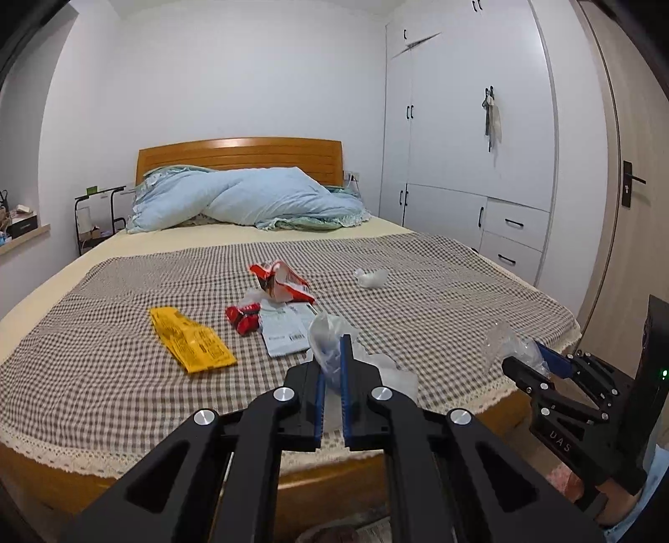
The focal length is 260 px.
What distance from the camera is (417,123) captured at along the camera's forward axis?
1.69 m

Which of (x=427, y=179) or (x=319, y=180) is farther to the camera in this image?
(x=319, y=180)

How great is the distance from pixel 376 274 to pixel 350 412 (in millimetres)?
553

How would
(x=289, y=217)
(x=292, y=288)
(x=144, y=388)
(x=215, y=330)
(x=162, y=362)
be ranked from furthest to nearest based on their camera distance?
(x=289, y=217)
(x=292, y=288)
(x=215, y=330)
(x=162, y=362)
(x=144, y=388)

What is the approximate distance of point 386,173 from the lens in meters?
2.24

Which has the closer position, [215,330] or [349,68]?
[215,330]

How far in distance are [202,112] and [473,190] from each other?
6.930 ft

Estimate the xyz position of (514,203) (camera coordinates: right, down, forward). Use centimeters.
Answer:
(97.0, -41.2, 106.3)

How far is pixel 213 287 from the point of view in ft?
1.90

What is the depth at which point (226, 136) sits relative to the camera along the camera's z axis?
173.9 centimetres

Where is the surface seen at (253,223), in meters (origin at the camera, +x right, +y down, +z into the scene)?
(-0.402, -0.298, 1.274)

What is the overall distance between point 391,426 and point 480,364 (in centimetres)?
38.9

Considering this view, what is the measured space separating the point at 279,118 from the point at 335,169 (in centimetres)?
67.8

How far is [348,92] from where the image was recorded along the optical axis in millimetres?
1910

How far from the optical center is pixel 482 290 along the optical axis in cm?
64.4

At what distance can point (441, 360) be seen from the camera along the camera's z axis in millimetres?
377

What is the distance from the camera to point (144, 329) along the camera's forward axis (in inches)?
15.18
